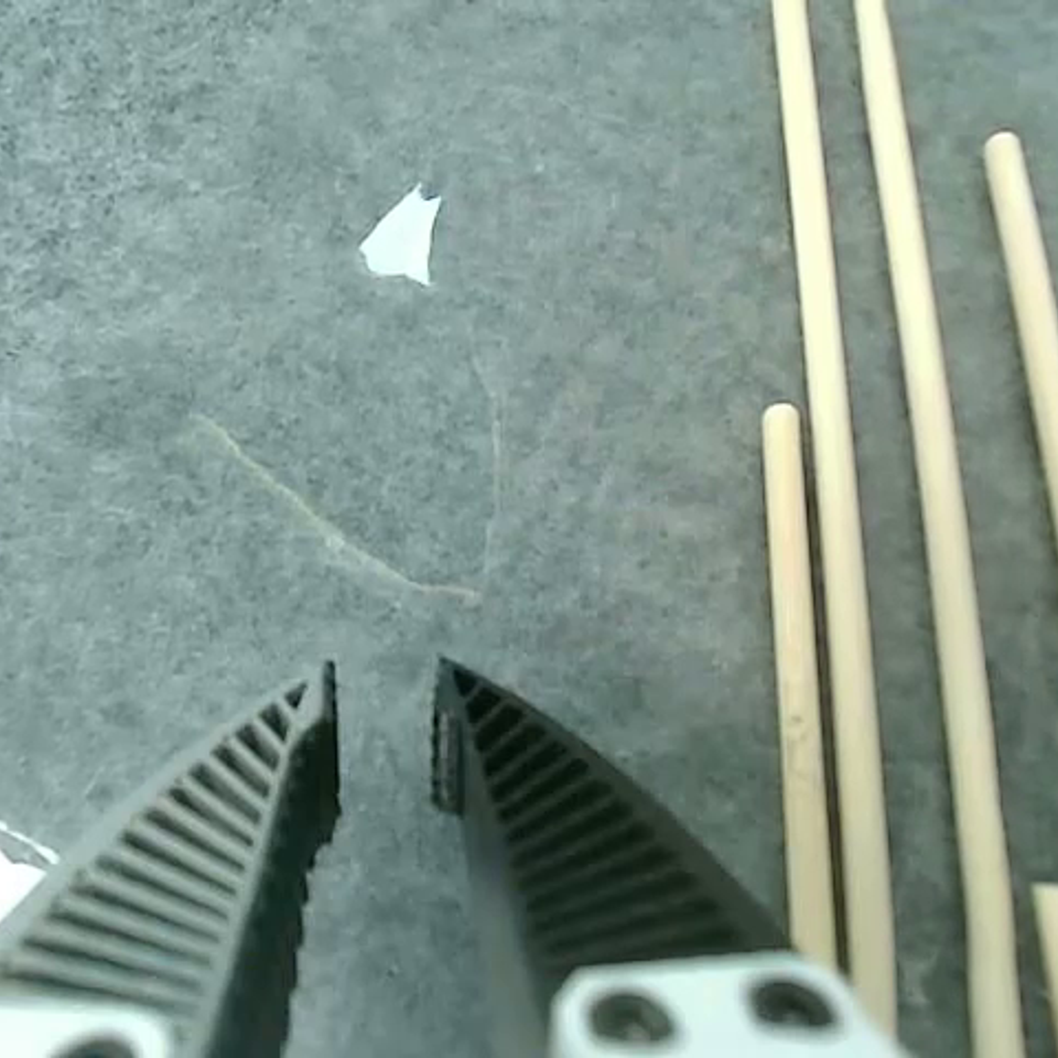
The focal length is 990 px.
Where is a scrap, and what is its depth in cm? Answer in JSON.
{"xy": [406, 234], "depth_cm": 17.9}
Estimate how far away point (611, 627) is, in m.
0.158
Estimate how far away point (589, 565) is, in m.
0.161
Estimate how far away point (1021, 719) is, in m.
0.152
